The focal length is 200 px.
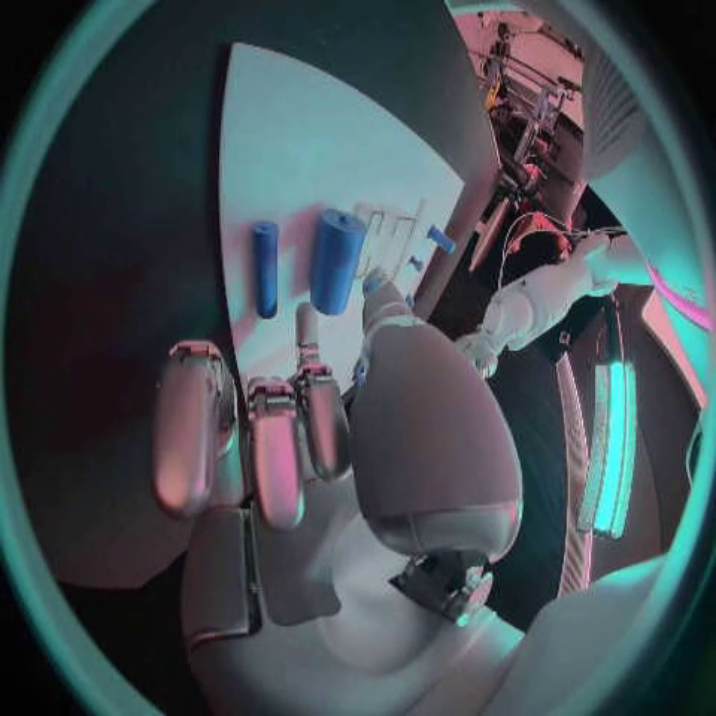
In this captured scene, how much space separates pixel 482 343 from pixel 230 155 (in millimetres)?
428

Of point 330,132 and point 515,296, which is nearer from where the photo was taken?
point 330,132

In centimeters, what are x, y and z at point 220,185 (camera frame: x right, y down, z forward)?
(-6.4, -6.6, 7.1)

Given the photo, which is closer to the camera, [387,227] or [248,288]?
[248,288]

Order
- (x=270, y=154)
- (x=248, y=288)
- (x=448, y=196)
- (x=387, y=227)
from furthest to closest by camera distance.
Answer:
1. (x=448, y=196)
2. (x=387, y=227)
3. (x=248, y=288)
4. (x=270, y=154)

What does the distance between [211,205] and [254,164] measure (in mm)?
27

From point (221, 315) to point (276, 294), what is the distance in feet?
0.13

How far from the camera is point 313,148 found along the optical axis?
0.09 m

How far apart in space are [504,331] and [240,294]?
421 mm

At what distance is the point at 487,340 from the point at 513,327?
0.06m

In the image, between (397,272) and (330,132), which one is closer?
(330,132)

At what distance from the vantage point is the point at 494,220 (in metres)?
1.30

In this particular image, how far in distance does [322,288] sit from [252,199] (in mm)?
70

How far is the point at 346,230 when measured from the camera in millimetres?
115

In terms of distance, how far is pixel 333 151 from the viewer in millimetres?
103

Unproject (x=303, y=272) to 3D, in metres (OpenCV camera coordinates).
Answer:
(-0.039, -0.053, 0.150)

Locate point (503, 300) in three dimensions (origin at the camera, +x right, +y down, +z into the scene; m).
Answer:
(0.303, -0.091, 0.334)

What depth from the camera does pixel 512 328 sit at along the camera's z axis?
1.046 feet

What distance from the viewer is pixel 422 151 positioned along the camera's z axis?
0.521 feet

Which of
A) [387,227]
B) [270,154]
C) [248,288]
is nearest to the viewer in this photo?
[270,154]

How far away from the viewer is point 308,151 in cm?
9.2

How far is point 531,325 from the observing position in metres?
0.31

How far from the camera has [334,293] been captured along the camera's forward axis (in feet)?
0.48
